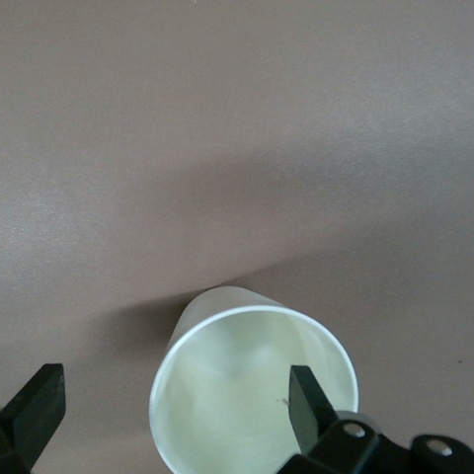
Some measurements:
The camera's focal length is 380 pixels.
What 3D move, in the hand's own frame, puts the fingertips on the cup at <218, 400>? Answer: 20 millimeters right, 27 millimeters down and 39 millimeters forward
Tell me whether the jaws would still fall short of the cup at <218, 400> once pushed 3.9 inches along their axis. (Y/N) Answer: N
